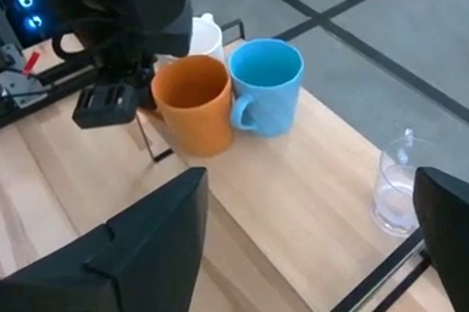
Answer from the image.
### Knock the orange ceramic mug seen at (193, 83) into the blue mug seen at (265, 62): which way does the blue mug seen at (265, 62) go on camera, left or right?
right

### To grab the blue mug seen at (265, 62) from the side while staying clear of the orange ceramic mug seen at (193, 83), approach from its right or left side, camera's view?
right

